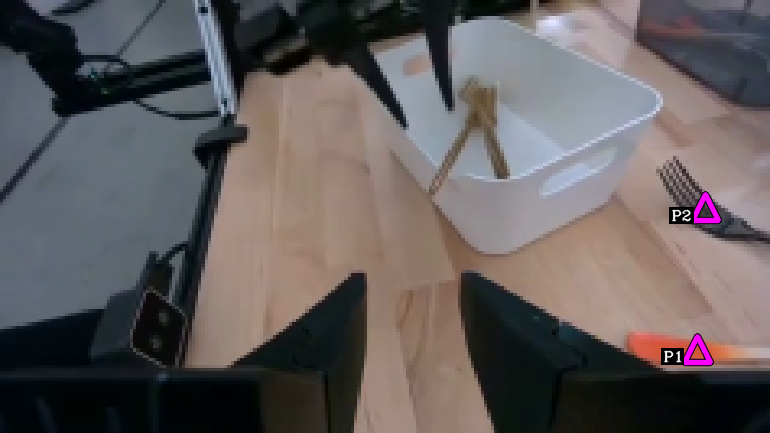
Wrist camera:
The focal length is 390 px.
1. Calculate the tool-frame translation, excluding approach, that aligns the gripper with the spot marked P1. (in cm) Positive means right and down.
(+16.2, +8.6)
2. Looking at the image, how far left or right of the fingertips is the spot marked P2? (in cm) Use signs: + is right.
+21.7
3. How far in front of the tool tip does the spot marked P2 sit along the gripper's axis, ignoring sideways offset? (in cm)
16.2
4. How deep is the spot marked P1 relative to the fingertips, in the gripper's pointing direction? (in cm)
7.8
